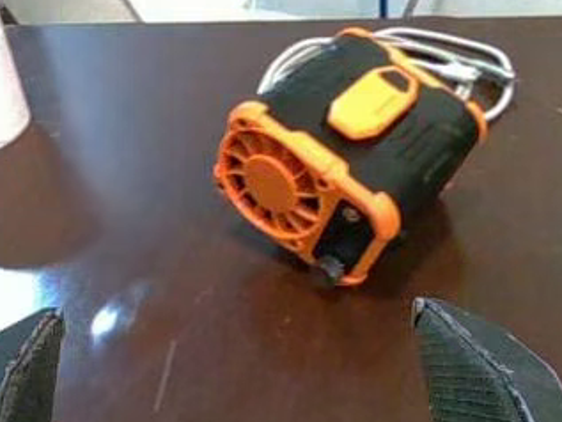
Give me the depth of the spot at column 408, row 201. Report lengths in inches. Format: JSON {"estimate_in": 11.5}
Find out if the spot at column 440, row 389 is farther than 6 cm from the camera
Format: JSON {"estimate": true}
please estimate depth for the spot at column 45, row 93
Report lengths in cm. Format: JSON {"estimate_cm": 49.3}
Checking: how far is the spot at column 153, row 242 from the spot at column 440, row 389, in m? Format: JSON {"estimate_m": 0.259}
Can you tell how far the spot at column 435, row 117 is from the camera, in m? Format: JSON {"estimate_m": 0.315}
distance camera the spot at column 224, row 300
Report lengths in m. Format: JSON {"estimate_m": 0.312}
